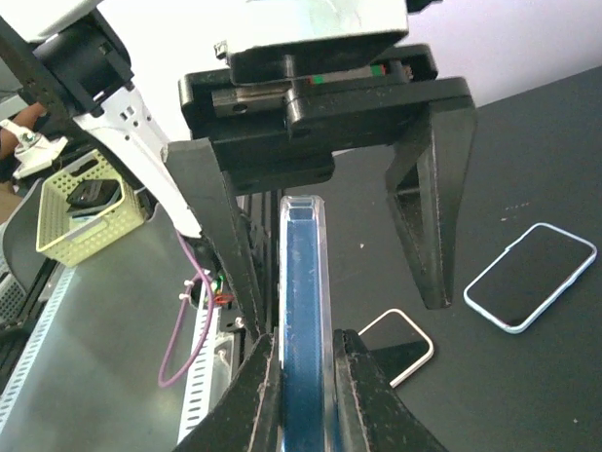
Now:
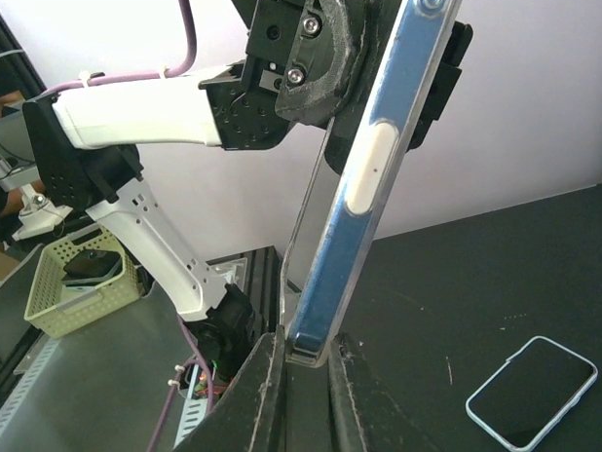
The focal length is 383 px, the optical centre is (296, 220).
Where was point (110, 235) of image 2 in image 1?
[106, 163]
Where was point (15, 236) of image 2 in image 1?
[15, 174]
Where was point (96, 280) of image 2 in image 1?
[99, 208]
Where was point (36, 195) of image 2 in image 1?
[25, 132]
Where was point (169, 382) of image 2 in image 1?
[181, 296]
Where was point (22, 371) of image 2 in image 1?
[46, 298]
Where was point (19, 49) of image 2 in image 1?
out of view
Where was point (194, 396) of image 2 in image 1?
[205, 307]
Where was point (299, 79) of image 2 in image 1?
out of view
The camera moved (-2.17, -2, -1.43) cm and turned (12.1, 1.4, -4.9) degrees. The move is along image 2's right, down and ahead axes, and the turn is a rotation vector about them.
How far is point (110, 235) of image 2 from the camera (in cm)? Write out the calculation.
In image 1: (106, 163)
Lens distortion: small
With the camera's turn undone = (106, 163) rotated by (-12.1, -1.4, 4.9) degrees = (99, 228)
Shift in x = 99 - 110 = -11 px
Pixels from centre = 99 - 296 = -197 px
Depth = (focal length * move right - pixels from centre * move ahead) / shift = (383 * (-2.17) - (-197) * (-1.43)) / (-11) = (-831.11 - 281.71) / (-11) = -1112.82 / (-11) = 101.2 cm
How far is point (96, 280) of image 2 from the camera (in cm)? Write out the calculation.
In image 1: (99, 208)
Lens distortion: small
With the camera's turn undone = (99, 208) rotated by (-12.1, -1.4, 4.9) degrees = (83, 272)
Shift in x = 83 - 96 = -13 px
Pixels from centre = 83 - 296 = -213 px
Depth = (focal length * move right - pixels from centre * move ahead) / shift = (383 * (-2.17) - (-213) * (-1.43)) / (-13) = (-831.11 - 304.59) / (-13) = -1135.7 / (-13) = 87.4 cm
